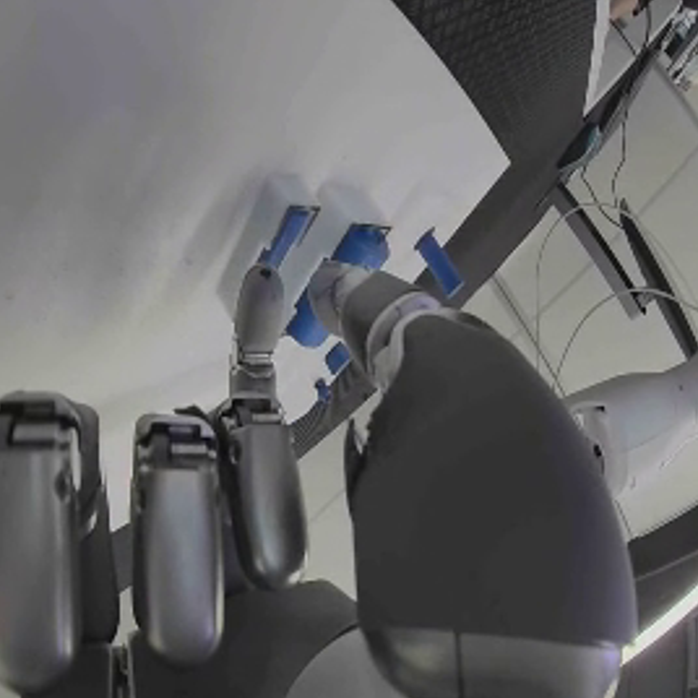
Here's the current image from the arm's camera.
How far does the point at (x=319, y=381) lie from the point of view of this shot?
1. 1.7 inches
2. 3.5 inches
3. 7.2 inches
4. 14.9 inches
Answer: 4. 14.9 inches
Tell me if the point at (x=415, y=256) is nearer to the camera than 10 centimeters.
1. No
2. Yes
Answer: 1. No
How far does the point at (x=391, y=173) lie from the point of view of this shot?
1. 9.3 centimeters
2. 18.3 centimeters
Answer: 2. 18.3 centimeters
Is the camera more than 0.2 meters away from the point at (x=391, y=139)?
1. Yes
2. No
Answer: 2. No
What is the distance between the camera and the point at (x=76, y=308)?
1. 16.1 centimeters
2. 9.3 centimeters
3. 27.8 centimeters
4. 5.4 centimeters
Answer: 2. 9.3 centimeters
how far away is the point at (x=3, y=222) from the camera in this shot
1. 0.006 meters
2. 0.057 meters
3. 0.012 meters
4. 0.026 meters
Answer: 2. 0.057 meters
